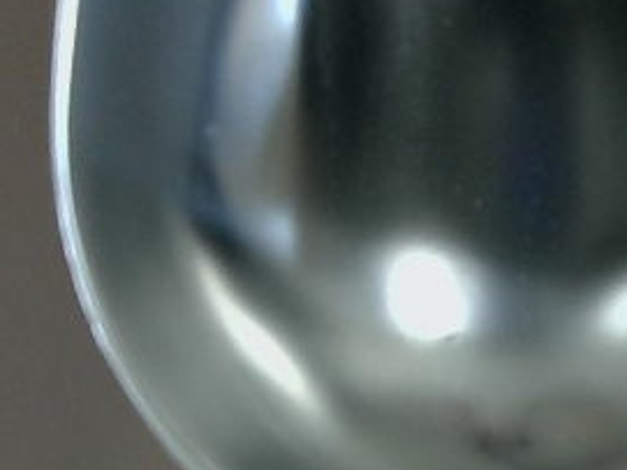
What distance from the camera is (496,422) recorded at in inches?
4.11

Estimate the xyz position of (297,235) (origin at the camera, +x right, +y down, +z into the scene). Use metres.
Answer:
(-0.002, 0.000, 0.111)

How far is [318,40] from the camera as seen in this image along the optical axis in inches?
4.50

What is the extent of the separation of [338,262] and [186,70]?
0.082ft

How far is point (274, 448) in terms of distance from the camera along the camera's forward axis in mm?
108

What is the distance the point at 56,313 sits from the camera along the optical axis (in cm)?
39.5

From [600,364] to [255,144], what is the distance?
4.2 cm

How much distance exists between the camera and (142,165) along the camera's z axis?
0.11m

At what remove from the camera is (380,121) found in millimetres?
113

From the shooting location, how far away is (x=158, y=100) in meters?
0.11

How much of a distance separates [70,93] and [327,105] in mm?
26

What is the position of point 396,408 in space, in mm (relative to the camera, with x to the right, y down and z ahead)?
(8, 17, 106)

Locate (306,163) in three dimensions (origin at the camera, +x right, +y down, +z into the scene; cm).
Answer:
(-0.1, -0.7, 11.2)

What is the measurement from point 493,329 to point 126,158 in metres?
0.04

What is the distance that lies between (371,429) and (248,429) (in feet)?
0.04

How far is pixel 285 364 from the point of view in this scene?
10.8 cm

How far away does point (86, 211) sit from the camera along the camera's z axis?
111 millimetres
